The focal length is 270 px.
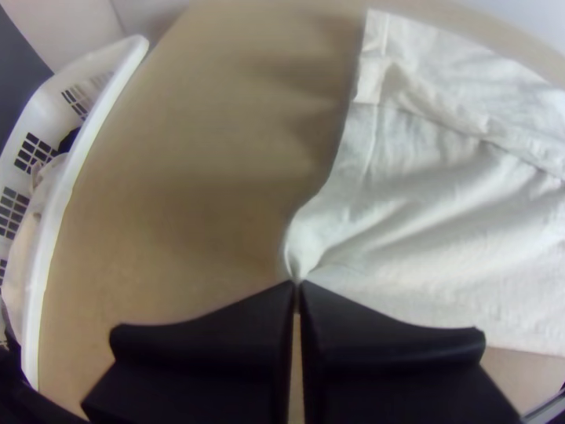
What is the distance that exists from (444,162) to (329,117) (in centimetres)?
8.8

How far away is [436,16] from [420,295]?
12.89 inches

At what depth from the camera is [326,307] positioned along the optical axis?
0.233ft

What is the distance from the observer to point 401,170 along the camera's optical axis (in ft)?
0.53

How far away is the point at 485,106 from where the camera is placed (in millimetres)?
172

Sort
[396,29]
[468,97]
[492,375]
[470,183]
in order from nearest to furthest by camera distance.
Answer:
[492,375] → [470,183] → [468,97] → [396,29]

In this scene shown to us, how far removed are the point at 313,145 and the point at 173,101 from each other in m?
0.14

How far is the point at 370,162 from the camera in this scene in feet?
0.55

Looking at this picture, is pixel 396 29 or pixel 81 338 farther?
pixel 396 29

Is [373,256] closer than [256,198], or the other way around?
[373,256]

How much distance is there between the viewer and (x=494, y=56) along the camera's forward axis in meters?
0.18

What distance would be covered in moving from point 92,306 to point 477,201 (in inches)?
11.44

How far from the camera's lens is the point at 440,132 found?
0.556ft

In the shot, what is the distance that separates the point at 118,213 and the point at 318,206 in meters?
0.15

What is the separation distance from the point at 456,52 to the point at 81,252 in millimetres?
394

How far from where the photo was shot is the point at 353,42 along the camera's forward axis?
0.22 metres

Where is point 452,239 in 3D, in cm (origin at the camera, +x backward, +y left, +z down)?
(-13.9, -10.2, 1.6)

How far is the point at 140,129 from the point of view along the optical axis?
8.46 inches

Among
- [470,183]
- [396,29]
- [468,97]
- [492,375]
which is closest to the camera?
[492,375]

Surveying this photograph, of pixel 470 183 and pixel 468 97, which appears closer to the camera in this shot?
pixel 470 183

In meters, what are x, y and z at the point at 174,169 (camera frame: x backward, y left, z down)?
(-0.191, 0.081, -0.032)

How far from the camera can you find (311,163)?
0.18 metres

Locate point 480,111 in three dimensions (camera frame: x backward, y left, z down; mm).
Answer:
(-171, -165, -87)
